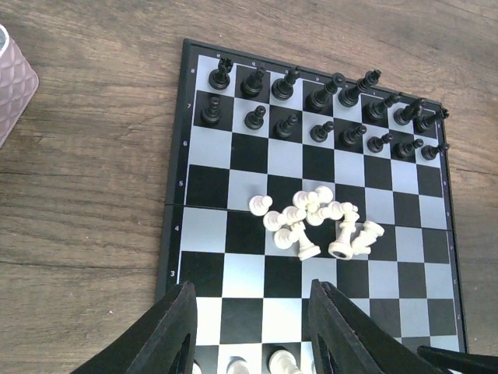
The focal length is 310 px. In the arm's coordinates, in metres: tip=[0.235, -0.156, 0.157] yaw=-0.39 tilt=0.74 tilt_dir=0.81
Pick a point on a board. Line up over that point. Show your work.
Board: pixel (253, 284)
Going straight down, the gripper lands at: (196, 281)
Gap right in the image ~ 0.041 m
Gap up in the image ~ -0.004 m
Image right, in the arm's axes = (cos(yaw), sin(yaw)) = (cos(-0.39), sin(-0.39)) = (0.925, -0.380)
Image up, in the arm's axes = (-sin(yaw), cos(yaw)) = (0.380, 0.925)
Move = gap right * image right + gap up * image up = 0.041 * (0.925, -0.380) + (-0.004) * (0.380, 0.925) = (0.036, -0.019) m
New position = tip + move = (0.235, -0.156) + (0.036, -0.019) = (0.271, -0.175) m
Distance to move = sqrt(0.036**2 + (-0.019)**2) = 0.041 m
Already lined up (within 0.02 m)? 0.041 >= 0.02, so no
